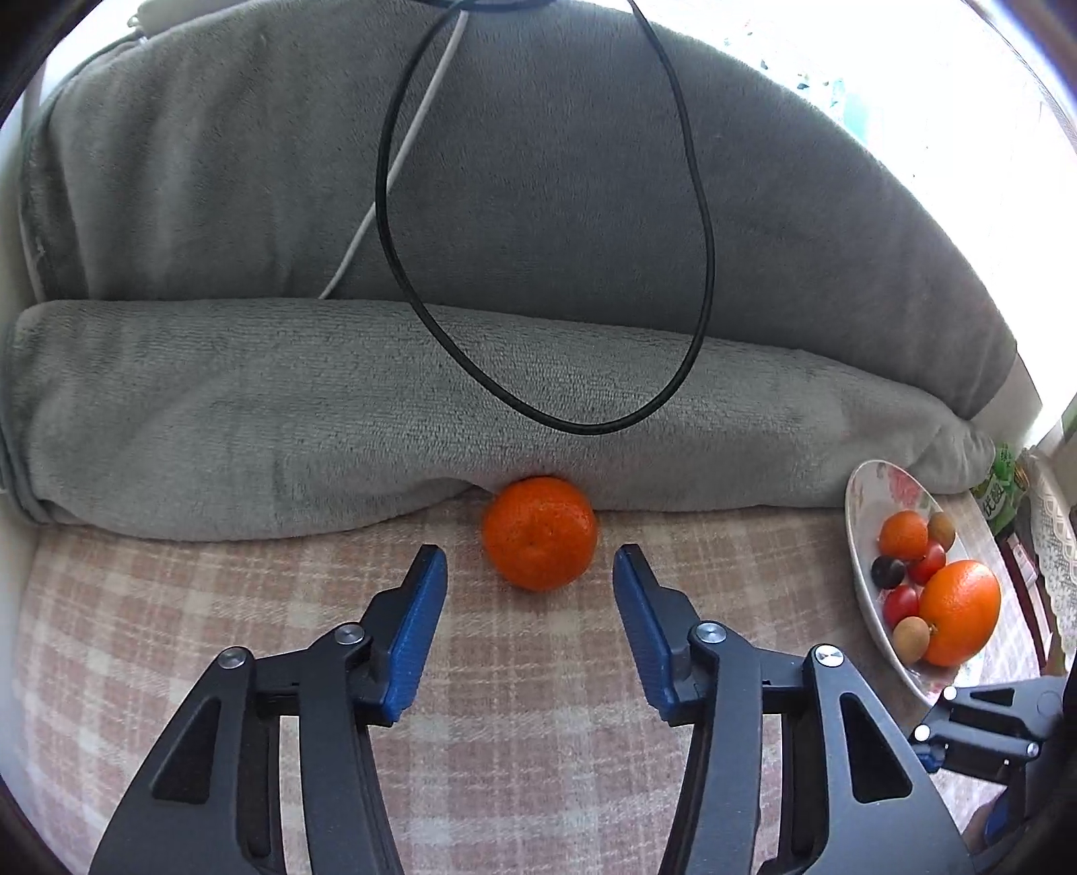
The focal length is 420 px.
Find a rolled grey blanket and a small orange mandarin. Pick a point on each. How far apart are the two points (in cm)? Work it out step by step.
Rolled grey blanket: pixel (270, 418), depth ~ 12.8 cm
Small orange mandarin: pixel (539, 532), depth ~ 13.6 cm
Gap across the image ~ 10.4 cm
Depth gap = 13.6 - 12.8 = 0.8 cm
Straight-line distance = sqrt(gap across the image**2 + depth gap**2) = sqrt(10.4**2 + 0.8**2) = 10.4 cm
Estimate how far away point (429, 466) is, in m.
0.139
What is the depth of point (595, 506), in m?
0.174
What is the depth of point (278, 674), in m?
0.062
